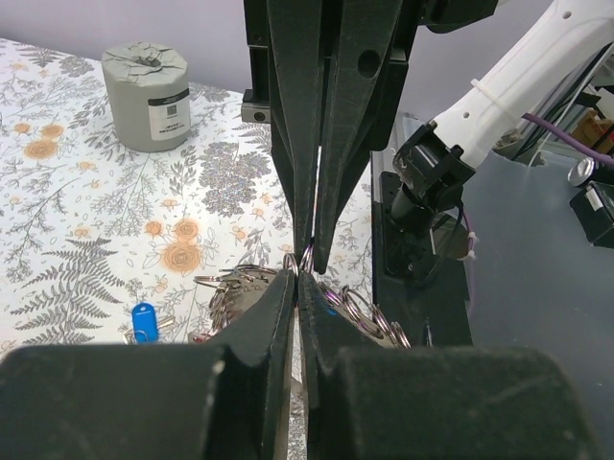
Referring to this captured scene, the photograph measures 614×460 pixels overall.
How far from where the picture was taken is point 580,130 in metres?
2.181

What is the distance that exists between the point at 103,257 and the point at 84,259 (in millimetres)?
19

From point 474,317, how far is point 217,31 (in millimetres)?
604

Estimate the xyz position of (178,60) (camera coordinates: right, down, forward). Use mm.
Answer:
(-164, -235, 509)

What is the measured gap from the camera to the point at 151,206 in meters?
0.484

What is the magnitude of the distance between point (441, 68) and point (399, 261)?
0.390 m

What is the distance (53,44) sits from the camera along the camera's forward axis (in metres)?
0.688

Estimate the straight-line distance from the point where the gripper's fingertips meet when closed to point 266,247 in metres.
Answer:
0.331

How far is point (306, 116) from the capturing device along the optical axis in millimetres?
138

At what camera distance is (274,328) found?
8.8cm

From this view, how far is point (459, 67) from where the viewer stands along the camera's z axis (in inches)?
25.99

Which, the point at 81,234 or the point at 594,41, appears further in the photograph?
the point at 81,234

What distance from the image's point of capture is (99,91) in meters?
0.613

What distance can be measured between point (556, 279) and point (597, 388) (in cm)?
15.6

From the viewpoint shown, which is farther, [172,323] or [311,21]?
[172,323]

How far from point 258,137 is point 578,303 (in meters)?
0.531

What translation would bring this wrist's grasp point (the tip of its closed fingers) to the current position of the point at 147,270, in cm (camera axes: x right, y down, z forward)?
(-17.2, 2.4, 27.7)

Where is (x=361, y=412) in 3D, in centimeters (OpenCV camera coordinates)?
(0.5, 1.6, 3.3)

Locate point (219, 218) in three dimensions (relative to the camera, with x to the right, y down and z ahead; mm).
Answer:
(-105, -19, 493)

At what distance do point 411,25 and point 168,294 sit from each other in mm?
361

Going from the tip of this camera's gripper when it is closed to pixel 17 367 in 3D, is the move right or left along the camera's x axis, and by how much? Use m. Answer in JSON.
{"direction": "left", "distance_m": 0.023}

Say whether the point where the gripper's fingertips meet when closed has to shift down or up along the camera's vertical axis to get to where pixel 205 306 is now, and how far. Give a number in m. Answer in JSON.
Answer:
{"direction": "down", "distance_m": 0.062}

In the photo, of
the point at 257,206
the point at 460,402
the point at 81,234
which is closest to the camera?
the point at 460,402

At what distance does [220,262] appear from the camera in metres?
0.452

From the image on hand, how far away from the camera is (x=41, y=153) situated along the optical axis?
19.87 inches

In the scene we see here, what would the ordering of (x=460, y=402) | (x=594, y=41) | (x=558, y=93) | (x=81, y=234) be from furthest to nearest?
1. (x=558, y=93)
2. (x=81, y=234)
3. (x=594, y=41)
4. (x=460, y=402)

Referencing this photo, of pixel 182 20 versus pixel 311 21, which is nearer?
pixel 311 21
